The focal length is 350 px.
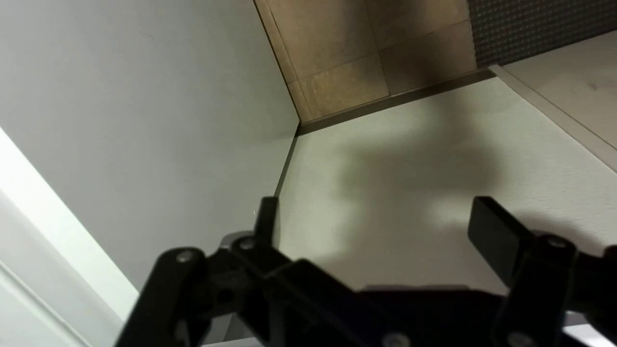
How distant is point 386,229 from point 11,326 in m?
0.690

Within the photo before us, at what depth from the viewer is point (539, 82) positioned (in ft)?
3.913

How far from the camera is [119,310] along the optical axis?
514mm

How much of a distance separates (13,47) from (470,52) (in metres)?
1.444

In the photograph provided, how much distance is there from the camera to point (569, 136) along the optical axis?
907 mm

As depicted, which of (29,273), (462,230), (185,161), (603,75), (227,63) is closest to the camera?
(29,273)

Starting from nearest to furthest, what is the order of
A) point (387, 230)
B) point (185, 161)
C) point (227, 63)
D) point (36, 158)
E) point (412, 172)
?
1. point (36, 158)
2. point (185, 161)
3. point (387, 230)
4. point (227, 63)
5. point (412, 172)

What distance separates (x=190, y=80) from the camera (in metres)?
0.737

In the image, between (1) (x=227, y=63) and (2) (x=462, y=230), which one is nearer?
(2) (x=462, y=230)

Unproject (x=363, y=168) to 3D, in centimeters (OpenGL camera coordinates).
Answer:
(16.8, 1.8, -112.1)

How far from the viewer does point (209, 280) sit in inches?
4.29

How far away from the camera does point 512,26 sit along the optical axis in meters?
1.349

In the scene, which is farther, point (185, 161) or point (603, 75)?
point (603, 75)

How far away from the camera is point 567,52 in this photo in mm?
1304

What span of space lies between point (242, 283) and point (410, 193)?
86.6 cm

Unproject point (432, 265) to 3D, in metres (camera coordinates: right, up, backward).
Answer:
(0.245, -0.183, -0.711)

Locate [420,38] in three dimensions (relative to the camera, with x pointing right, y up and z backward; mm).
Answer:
(434, 536, -1397)

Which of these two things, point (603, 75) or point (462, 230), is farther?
point (603, 75)

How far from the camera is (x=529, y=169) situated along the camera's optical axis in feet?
2.802

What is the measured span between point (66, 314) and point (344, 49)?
1.280 metres

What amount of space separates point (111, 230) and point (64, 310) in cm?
12.2

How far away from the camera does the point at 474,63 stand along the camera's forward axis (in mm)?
1430

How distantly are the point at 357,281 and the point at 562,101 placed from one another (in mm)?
842
